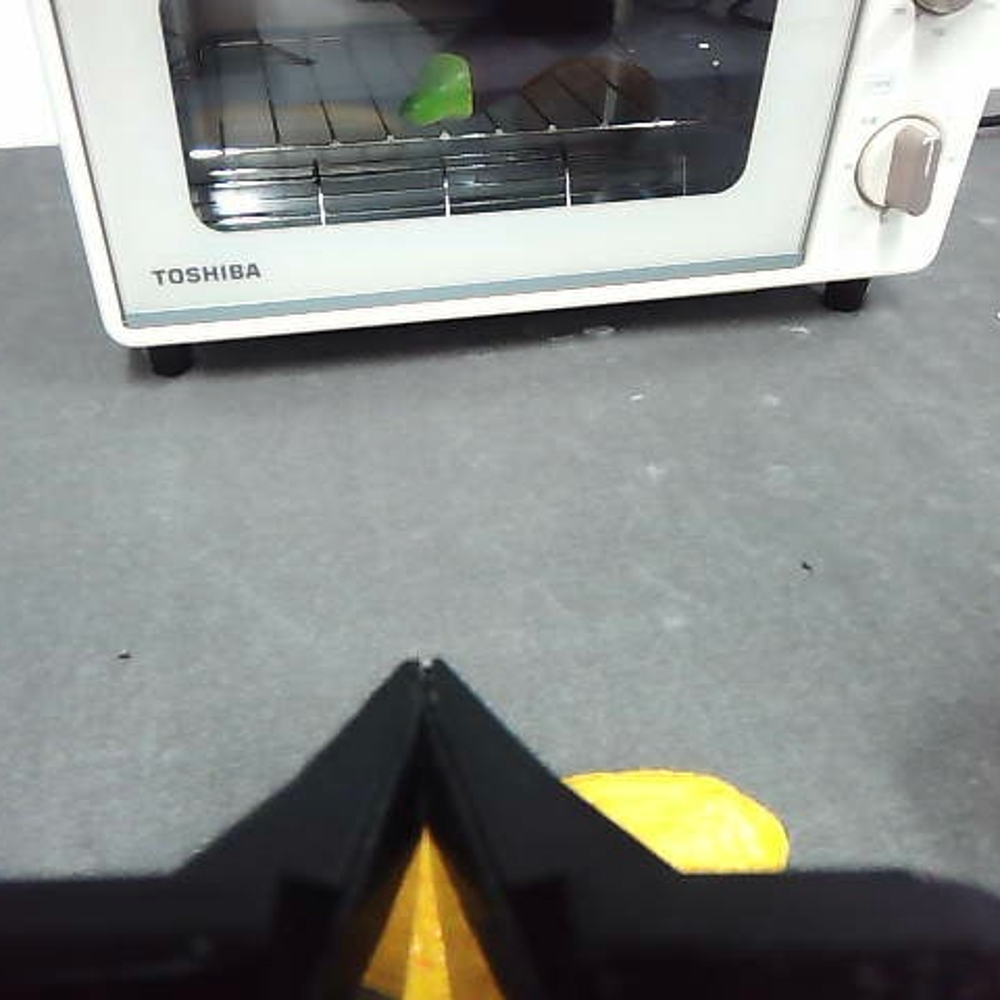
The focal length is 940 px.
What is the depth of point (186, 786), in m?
0.251
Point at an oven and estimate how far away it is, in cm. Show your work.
Position in the image: (538, 155)
Edge pixels: (67, 172), (961, 172)
Span in the image = 961 - 67 = 894 px
True span: about 35.9 cm
Depth = focal length * true span / span in the image = 940 * 35.9 / 894 = 37.7 cm
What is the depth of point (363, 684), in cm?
27.8
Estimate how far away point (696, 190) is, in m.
0.393
